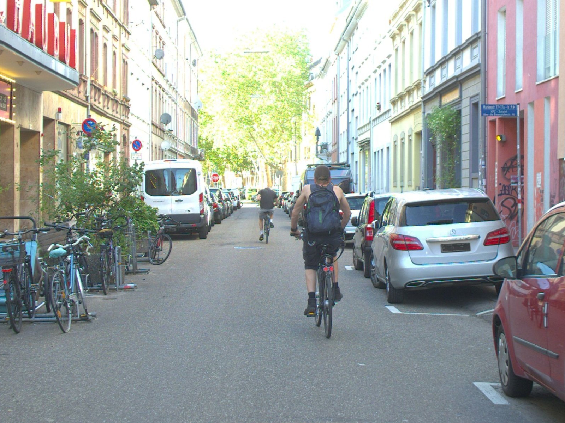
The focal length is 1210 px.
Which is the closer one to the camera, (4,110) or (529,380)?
(529,380)

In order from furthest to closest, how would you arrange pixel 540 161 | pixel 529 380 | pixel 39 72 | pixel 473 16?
pixel 473 16
pixel 39 72
pixel 540 161
pixel 529 380

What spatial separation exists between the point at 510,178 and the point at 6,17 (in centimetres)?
1275

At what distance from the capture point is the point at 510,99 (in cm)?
2883

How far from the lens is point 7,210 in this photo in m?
27.7

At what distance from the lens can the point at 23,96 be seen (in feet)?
96.0

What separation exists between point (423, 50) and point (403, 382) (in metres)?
38.0

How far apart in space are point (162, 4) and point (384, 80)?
542 inches

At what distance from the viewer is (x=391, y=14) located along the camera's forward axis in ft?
193

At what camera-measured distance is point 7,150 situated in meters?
27.7

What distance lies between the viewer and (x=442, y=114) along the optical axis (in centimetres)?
3717

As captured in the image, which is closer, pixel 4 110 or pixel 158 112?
pixel 4 110

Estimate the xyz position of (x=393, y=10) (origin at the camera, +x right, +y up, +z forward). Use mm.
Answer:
(5251, 9472, 57428)

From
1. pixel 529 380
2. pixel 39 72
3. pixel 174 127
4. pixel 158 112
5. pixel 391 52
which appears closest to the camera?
pixel 529 380

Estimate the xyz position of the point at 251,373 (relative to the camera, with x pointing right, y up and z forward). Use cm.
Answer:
(-25, -132, 989)

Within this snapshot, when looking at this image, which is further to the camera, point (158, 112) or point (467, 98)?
point (158, 112)

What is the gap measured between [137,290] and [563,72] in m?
10.3

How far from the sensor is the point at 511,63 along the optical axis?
29100mm

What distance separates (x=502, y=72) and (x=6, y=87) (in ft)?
39.2

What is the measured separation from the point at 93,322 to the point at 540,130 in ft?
47.6

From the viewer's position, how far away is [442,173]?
41.6 metres

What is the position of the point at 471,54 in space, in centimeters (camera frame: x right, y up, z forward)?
(538, 443, 3442)

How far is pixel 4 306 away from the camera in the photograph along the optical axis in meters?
14.0
